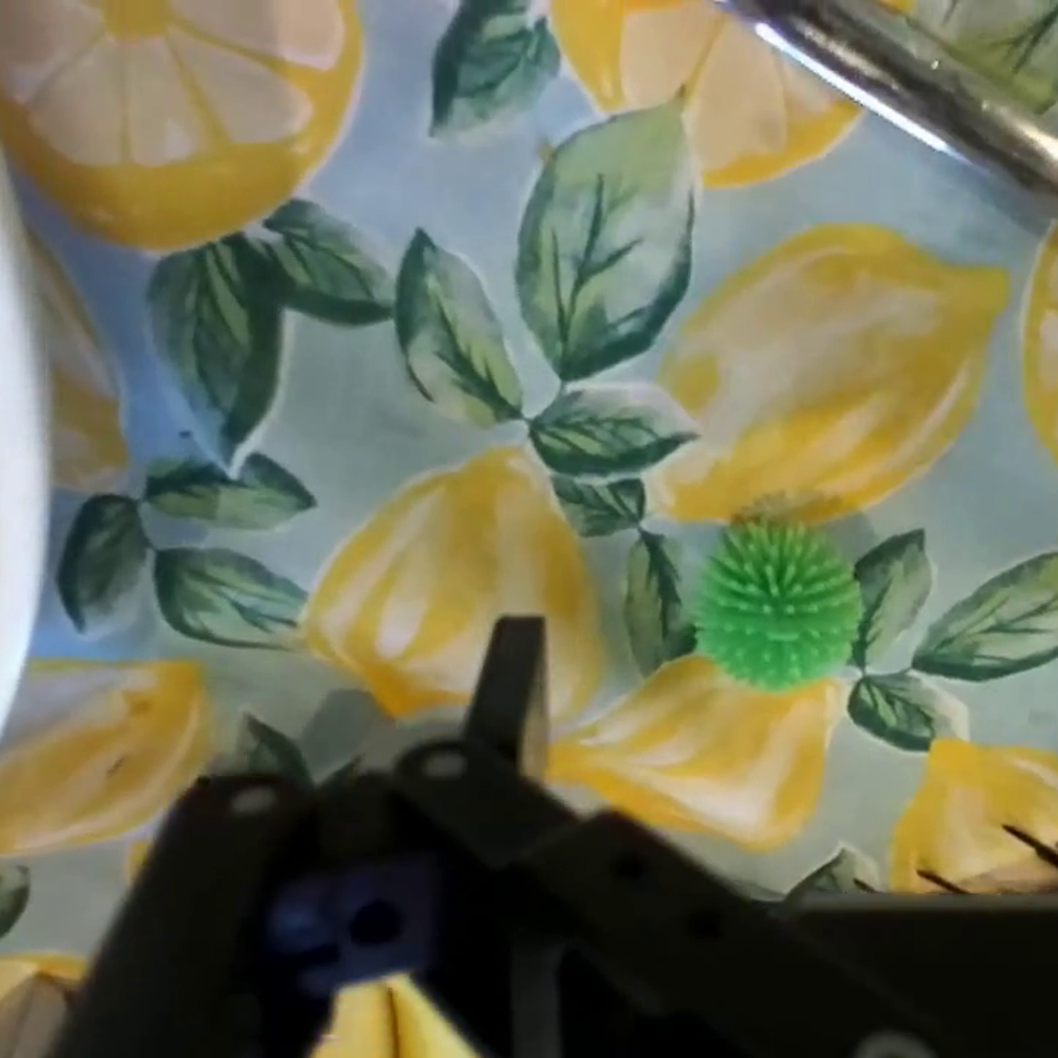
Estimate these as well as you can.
Is the green spiky ball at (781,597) narrow enough for the fingers, given they open to 0.9 inches?
(1) No (2) Yes
1
Does the green spiky ball need moving right or left to be centred horizontally in the frame?
(1) right (2) left
2
